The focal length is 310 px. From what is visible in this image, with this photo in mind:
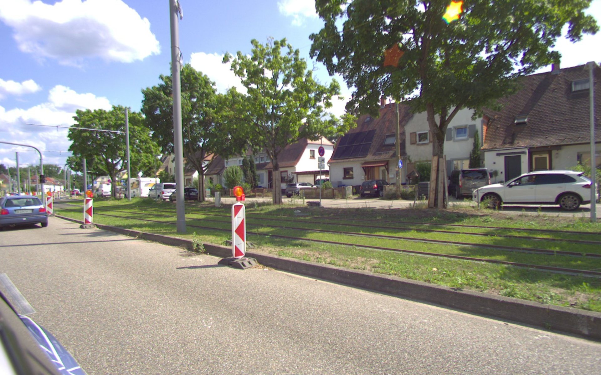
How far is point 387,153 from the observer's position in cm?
2983

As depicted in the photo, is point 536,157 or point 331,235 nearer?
point 331,235

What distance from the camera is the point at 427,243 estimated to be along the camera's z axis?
7.71 metres

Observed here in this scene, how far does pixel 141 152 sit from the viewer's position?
1916 inches

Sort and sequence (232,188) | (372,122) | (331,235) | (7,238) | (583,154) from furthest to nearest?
(232,188) > (372,122) > (583,154) > (7,238) > (331,235)

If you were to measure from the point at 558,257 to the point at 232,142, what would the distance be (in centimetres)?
2377

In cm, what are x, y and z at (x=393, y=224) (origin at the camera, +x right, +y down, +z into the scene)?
(355, 136, 1136)

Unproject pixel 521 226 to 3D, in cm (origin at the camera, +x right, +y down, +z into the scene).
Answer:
(700, 120, 966)

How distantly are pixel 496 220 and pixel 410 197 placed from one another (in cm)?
1169

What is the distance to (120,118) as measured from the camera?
41123 millimetres

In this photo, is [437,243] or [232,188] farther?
[232,188]

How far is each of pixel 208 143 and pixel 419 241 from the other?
20106 mm

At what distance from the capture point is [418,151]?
90.7 feet

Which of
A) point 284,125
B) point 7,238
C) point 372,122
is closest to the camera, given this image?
point 7,238

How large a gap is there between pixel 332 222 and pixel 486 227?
5277 mm

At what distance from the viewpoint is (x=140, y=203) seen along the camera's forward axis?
31.4m

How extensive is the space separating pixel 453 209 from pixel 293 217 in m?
7.13

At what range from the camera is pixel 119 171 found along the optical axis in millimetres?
44402

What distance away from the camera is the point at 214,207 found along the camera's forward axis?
22.5m

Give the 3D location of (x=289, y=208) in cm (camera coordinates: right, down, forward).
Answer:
(-36, 128, 1817)

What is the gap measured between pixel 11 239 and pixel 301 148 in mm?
31432

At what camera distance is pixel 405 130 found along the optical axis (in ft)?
100

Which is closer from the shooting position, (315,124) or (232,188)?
(315,124)
